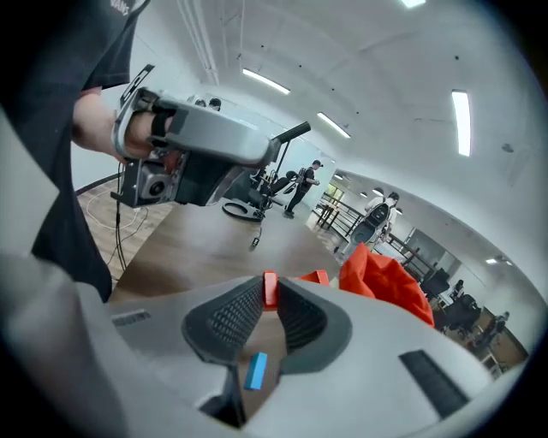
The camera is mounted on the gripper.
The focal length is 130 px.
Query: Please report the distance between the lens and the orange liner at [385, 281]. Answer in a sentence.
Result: The orange liner at [385, 281] appears at a camera distance of 0.204 metres.
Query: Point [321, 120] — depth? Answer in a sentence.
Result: The camera is separated from point [321, 120] by 3.970 metres.
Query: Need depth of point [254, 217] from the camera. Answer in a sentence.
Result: In camera coordinates, point [254, 217] has a depth of 0.636 metres.
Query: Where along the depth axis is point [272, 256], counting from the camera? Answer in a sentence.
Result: The range from the camera to point [272, 256] is 0.459 metres.
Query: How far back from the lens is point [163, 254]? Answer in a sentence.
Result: As far as I can tell, point [163, 254] is 0.252 metres from the camera.
